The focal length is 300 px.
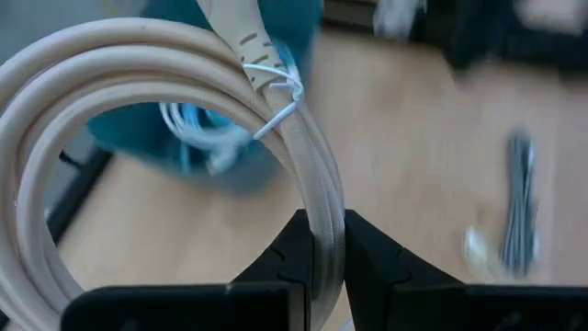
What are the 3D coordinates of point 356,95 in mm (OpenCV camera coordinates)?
(83, -101, 409)

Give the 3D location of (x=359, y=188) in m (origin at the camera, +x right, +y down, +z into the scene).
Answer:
(0.075, 0.023, 0.355)

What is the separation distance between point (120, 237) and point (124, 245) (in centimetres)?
1.2

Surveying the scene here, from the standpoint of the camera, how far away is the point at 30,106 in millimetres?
93

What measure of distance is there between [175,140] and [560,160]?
46.6 cm

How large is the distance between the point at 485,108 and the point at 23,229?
0.451 meters

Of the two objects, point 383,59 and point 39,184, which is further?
point 383,59

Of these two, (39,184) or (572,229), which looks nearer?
(39,184)

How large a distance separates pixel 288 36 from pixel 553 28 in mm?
355

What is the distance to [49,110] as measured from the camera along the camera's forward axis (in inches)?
3.85

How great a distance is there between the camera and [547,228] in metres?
0.316

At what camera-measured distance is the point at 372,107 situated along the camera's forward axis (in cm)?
39.8

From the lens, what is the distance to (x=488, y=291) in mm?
35

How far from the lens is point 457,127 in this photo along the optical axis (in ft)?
1.229

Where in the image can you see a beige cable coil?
(138, 109)

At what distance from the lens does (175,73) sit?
0.298 ft

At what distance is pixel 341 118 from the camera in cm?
39.6

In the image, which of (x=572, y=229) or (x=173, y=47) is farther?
(x=572, y=229)
